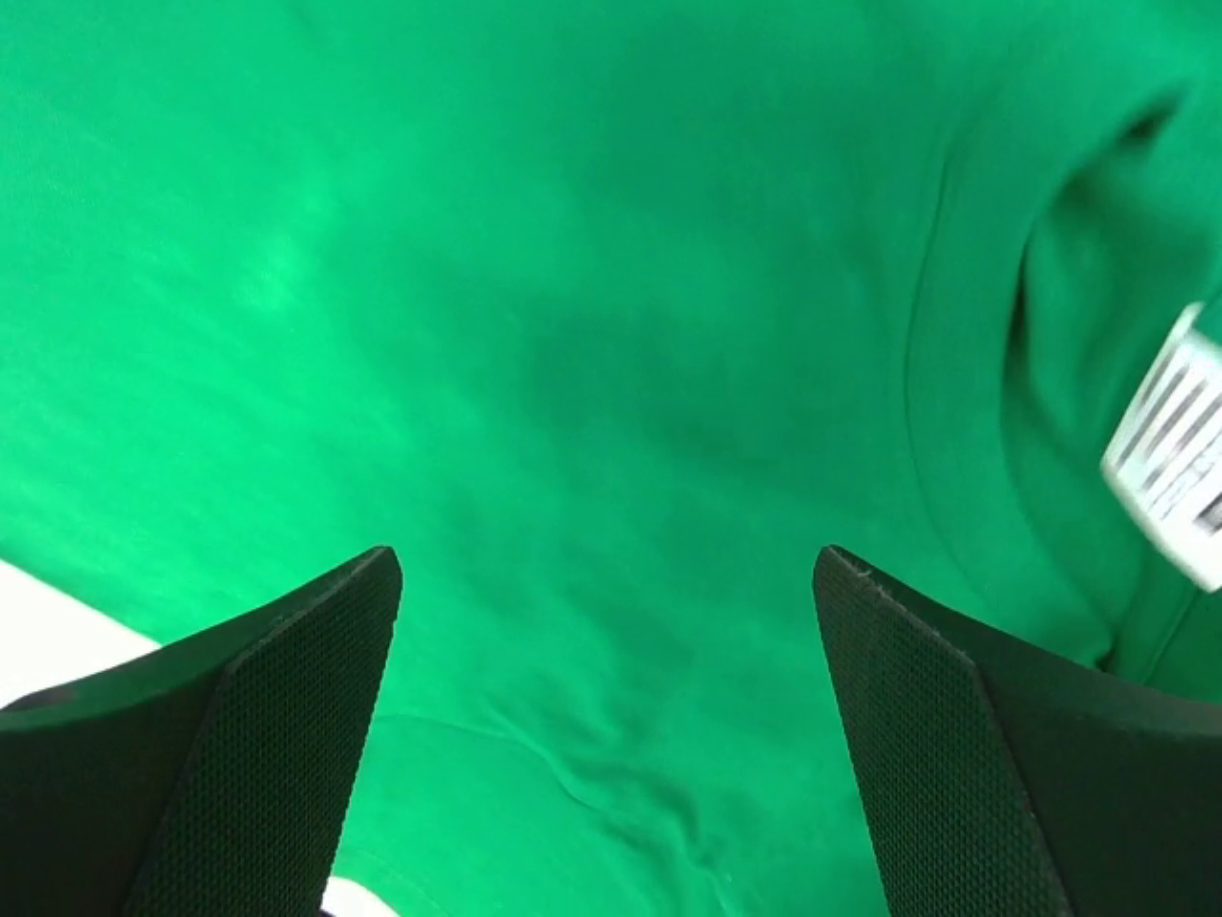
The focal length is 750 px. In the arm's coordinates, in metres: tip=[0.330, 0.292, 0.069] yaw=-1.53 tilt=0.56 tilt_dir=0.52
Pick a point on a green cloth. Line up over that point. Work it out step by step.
Green cloth: pixel (608, 306)
Spot straight below the gripper: (659, 472)
Gap right in the picture ≈ -0.013 m
Gap up in the picture ≈ 0.042 m
Picture right, in the arm's axes = (cos(yaw), sin(yaw)) = (cos(-1.53), sin(-1.53)) = (0.041, -0.999)
Picture up, in the arm's axes = (-sin(yaw), cos(yaw)) = (0.999, 0.041)
Move = gap right × picture right + gap up × picture up = -0.013 × (0.041, -0.999) + 0.042 × (0.999, 0.041) = (0.041, 0.015) m
Target = tip + move = (0.330, 0.292) + (0.041, 0.015) = (0.371, 0.307) m
Length of the move = √(0.041² + 0.015²) = 0.044 m
Lined up before the move (within 0.02 m)? 0.044 ≥ 0.02, so no
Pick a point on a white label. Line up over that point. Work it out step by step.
White label: pixel (1165, 453)
Spot straight below the gripper: (659, 472)
Gap right in the picture ≈ 0.111 m
Gap up in the picture ≈ 0.016 m
Picture right, in the arm's axes = (cos(yaw), sin(yaw)) = (cos(-1.53), sin(-1.53)) = (0.041, -0.999)
Picture up, in the arm's axes = (-sin(yaw), cos(yaw)) = (0.999, 0.041)
Move = gap right × picture right + gap up × picture up = 0.111 × (0.041, -0.999) + 0.016 × (0.999, 0.041) = (0.021, -0.110) m
Target = tip + move = (0.330, 0.292) + (0.021, -0.110) = (0.351, 0.182) m
Length of the move = √(0.021² + (-0.110)²) = 0.112 m
Lined up before the move (within 0.02 m)? 0.112 ≥ 0.02, so no
